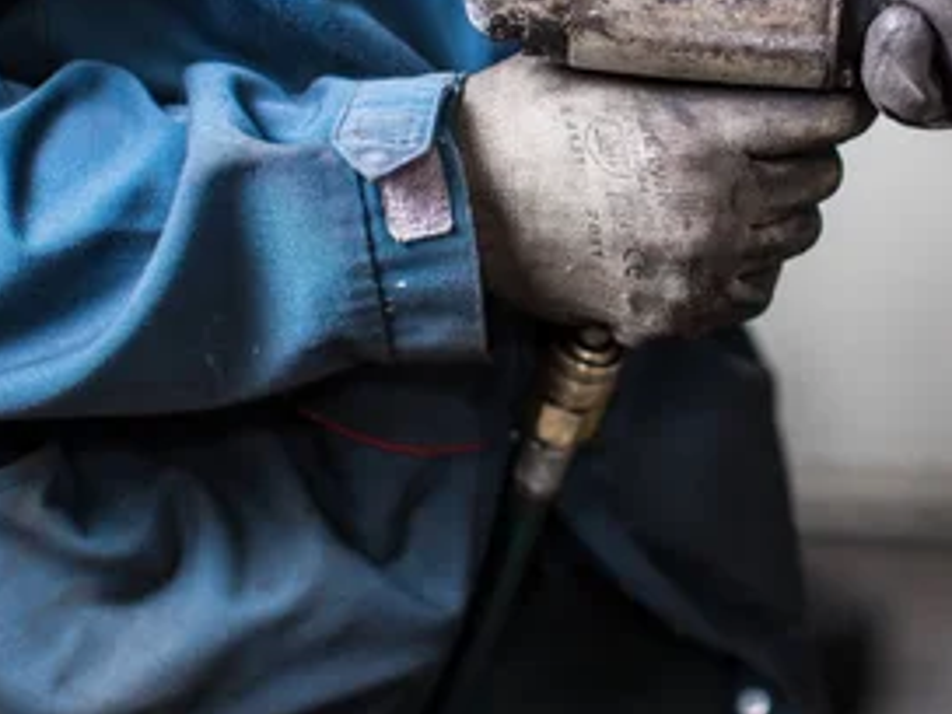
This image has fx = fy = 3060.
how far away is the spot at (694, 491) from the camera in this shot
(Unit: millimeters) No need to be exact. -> 1113 millimetres.
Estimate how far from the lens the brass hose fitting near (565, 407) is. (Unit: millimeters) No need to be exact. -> 1013 millimetres.
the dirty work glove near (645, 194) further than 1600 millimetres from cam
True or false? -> False.
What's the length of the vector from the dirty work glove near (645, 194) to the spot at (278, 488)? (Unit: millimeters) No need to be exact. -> 171 millimetres.
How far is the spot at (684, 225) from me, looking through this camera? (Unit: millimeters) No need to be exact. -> 935 millimetres.
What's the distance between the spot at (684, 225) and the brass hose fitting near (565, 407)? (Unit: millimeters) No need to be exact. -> 109 millimetres.
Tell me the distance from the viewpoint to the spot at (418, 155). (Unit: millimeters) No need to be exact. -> 914 millimetres.
